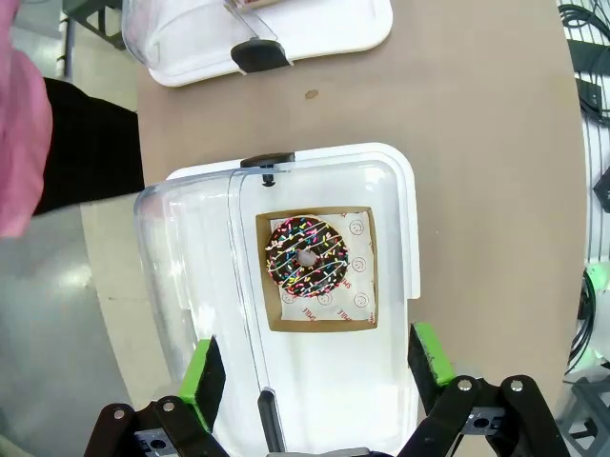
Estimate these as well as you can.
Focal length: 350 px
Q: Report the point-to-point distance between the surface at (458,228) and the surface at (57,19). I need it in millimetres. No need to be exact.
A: 2272
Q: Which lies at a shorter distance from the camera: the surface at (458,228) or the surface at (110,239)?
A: surface at (458,228)
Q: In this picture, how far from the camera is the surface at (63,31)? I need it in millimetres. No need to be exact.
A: 1349
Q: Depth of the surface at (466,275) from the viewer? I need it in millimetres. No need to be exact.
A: 392
